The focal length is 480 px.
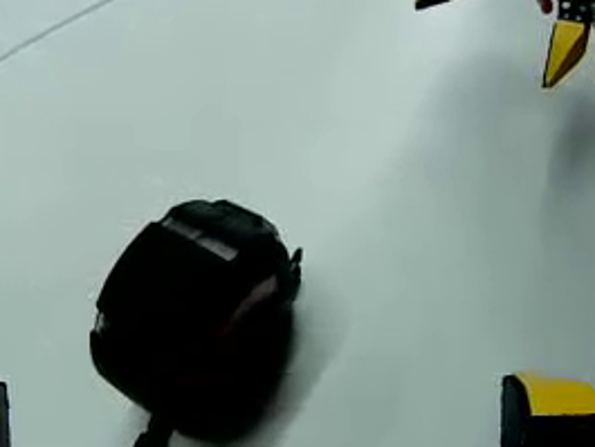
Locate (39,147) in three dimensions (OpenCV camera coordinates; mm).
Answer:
(-193, -52, 316)

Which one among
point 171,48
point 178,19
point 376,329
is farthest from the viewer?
point 178,19

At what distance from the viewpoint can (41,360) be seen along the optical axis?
20.8cm

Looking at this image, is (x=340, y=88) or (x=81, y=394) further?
(x=340, y=88)

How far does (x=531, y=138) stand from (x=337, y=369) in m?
0.245

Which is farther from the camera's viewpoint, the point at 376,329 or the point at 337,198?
the point at 337,198

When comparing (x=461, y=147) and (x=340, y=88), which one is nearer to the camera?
(x=461, y=147)

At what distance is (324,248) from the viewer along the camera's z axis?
0.266 metres

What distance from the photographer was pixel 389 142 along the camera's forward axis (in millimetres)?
331

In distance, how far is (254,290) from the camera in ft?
0.543

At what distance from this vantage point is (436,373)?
8.48 inches

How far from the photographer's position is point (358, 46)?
0.431 metres

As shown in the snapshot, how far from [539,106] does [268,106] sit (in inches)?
9.42

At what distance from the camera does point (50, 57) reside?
0.409m

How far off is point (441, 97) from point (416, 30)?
136mm

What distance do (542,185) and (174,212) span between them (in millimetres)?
257

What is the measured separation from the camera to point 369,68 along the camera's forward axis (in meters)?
0.403

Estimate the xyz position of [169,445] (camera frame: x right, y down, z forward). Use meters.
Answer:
(-0.054, 0.099, 0.188)

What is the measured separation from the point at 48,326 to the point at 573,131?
406 millimetres

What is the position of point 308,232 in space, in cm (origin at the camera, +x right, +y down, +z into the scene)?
(0.6, 0.5, 27.3)

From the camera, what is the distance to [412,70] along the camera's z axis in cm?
40.2

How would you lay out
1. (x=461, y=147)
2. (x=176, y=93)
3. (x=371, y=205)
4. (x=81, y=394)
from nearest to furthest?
(x=81, y=394)
(x=371, y=205)
(x=461, y=147)
(x=176, y=93)

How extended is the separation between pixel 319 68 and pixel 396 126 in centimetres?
9.9
